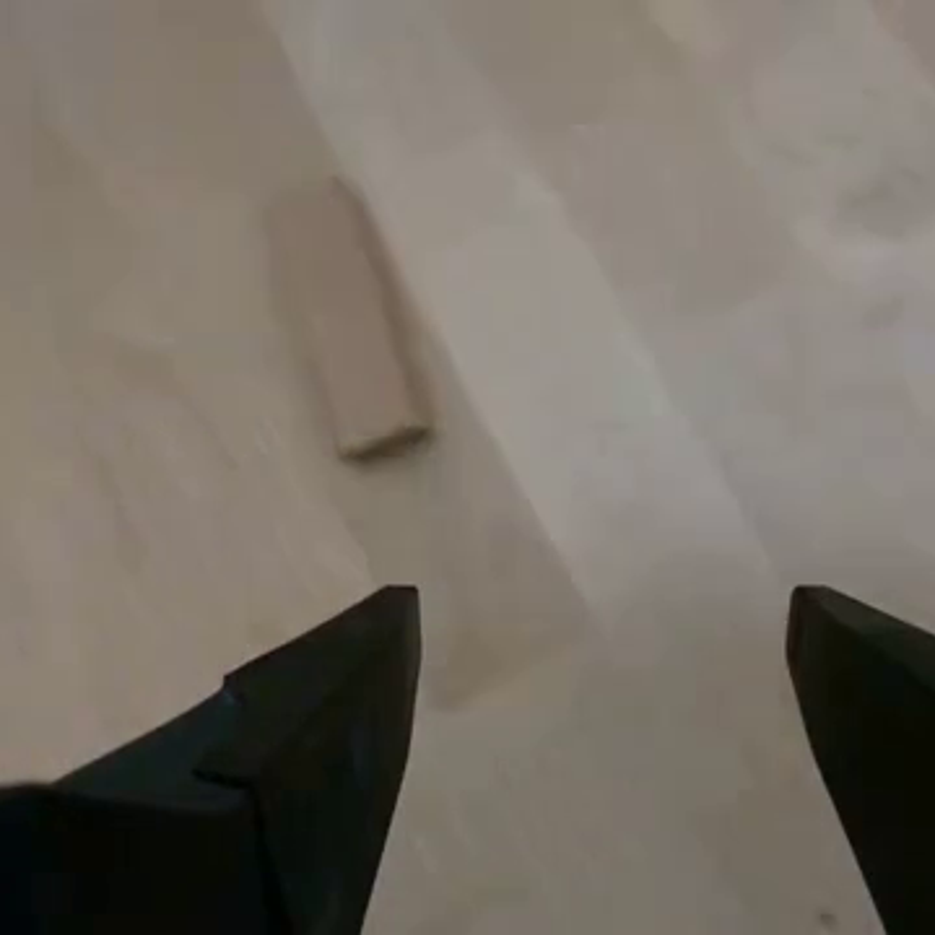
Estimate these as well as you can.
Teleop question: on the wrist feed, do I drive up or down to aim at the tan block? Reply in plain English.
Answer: Shift up, then it points at the tan block.
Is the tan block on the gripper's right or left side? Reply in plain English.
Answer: For the tan block, it's left.
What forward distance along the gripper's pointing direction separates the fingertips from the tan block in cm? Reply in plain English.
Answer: 13.6 centimeters.
